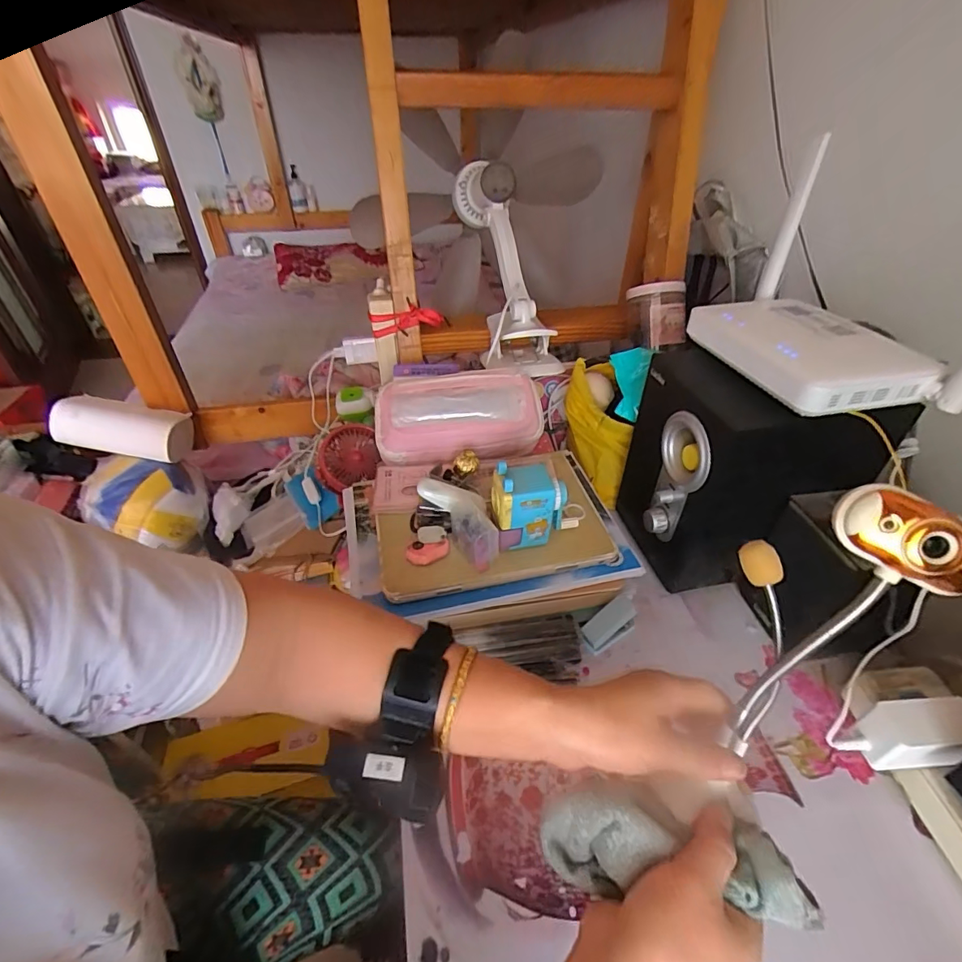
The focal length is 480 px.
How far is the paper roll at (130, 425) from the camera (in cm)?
84.4
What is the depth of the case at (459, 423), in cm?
61.1
